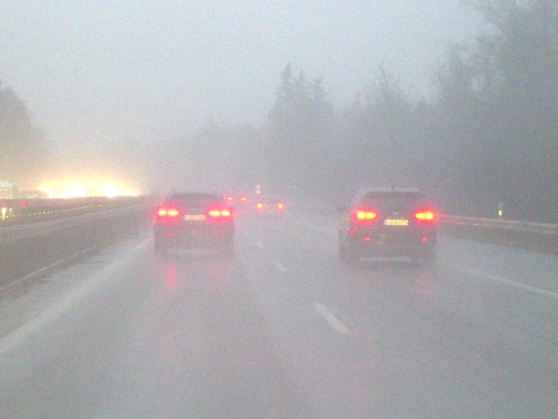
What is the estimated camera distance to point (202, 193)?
46.1m

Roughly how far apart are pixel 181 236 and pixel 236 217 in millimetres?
1304

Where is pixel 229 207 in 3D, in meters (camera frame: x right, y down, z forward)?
(-1.12, -0.05, 46.12)

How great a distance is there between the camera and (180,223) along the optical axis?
46.1m

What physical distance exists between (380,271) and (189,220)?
5972mm

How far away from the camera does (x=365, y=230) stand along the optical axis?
41977 mm

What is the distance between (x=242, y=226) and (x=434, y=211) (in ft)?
18.7

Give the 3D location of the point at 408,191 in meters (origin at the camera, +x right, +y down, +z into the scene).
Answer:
(2.65, -0.38, 41.91)

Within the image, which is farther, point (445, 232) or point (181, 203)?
point (181, 203)

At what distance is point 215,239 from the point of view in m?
46.1

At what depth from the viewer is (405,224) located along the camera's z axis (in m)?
41.9

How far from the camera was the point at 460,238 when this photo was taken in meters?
42.0

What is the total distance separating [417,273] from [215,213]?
20.0 ft

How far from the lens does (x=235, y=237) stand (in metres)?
46.1

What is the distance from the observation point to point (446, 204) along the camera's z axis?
42039 mm

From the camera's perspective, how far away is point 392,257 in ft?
137

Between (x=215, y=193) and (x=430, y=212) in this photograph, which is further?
(x=215, y=193)

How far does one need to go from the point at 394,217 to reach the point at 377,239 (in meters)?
0.57

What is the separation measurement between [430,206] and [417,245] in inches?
34.0

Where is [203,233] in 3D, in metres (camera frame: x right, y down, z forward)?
(-1.71, 0.53, 46.06)
